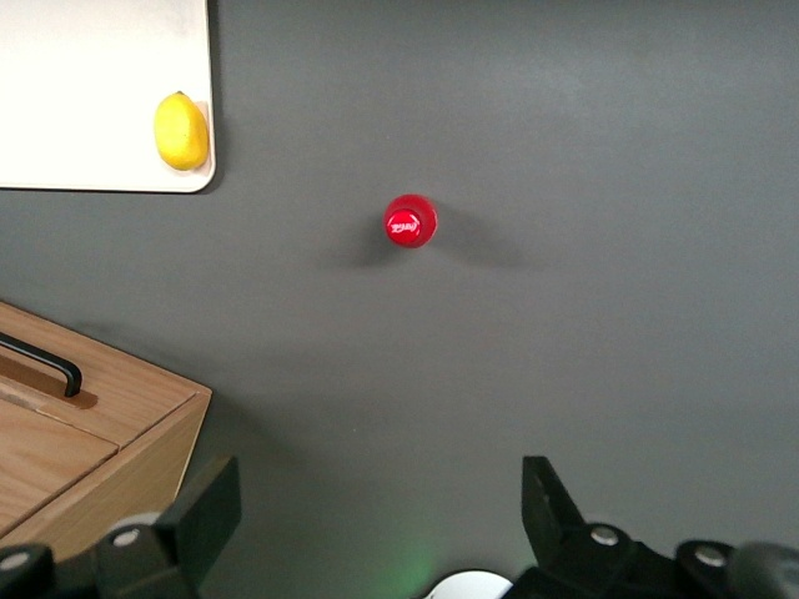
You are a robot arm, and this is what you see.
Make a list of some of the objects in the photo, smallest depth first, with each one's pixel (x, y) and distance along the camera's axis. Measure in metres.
red bottle: [410, 221], 0.390 m
wooden drawer box: [115, 449], 0.460 m
yellow lemon: [181, 131], 0.519 m
white tray: [83, 82], 0.554 m

